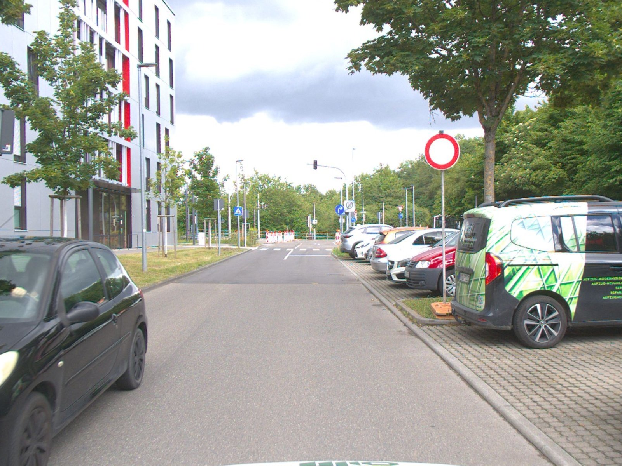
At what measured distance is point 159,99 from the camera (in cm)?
4792

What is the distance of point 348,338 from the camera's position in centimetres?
914

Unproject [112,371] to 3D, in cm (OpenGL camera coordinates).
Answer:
(-161, -107, -511)

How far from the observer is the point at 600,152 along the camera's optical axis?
21.0 m

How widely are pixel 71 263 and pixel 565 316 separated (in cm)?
586

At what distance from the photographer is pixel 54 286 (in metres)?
5.20

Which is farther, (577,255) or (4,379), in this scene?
(577,255)

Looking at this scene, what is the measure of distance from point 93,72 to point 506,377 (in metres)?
12.4

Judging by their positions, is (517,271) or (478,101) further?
(478,101)

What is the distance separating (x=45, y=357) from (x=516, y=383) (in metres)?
4.49

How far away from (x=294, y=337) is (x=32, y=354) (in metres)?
5.65

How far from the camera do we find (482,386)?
6.21 meters

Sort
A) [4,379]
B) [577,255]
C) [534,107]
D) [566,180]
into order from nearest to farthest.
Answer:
1. [4,379]
2. [577,255]
3. [566,180]
4. [534,107]

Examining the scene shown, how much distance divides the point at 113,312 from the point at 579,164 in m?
24.9

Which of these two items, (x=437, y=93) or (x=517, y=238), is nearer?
(x=517, y=238)

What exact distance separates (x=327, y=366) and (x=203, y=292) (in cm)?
860

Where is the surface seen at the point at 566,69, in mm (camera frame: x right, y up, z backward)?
(4118, 2515, -10071)

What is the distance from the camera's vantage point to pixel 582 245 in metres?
9.22

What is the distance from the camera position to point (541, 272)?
25.9ft

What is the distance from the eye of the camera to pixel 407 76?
10991 millimetres

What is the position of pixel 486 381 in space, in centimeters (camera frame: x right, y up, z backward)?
(179, -144, -638)

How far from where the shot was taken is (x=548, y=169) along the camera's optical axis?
25427 mm

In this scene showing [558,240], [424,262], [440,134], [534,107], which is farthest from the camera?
[534,107]
